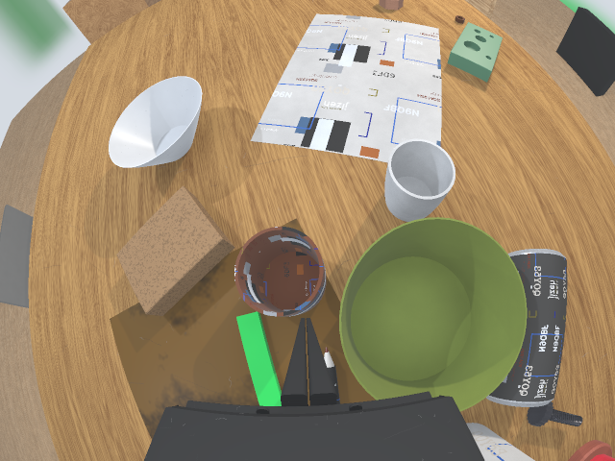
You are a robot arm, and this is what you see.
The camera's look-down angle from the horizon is 70 degrees.
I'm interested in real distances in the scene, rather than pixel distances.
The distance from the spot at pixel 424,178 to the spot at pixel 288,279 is 0.159 meters.
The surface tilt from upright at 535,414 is 0 degrees.
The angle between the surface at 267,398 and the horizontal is 0 degrees.
